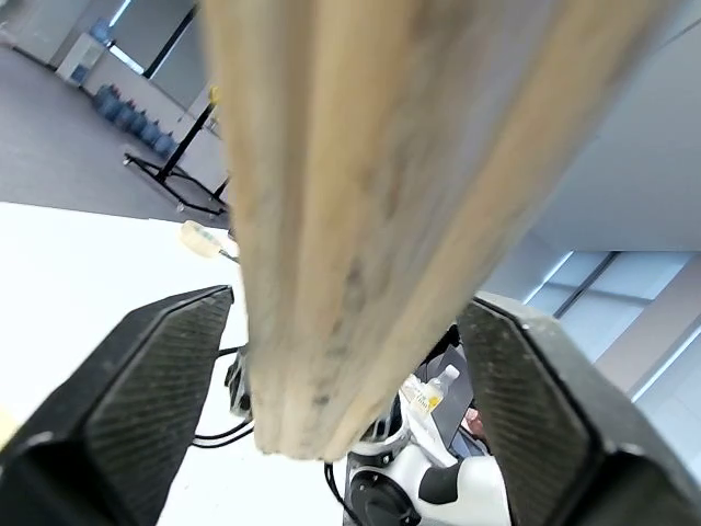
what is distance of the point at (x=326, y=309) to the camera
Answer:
Depth: 7.0 centimetres.
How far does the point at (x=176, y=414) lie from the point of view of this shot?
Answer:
Somewhere near 6.9 centimetres.
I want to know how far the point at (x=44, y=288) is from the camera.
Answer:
Around 43.0 centimetres.
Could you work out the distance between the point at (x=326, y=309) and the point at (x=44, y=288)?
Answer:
Roughly 53.3 centimetres.
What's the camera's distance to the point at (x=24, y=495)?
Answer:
It's roughly 4.2 centimetres from the lens.
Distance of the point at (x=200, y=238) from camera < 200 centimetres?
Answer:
Yes.
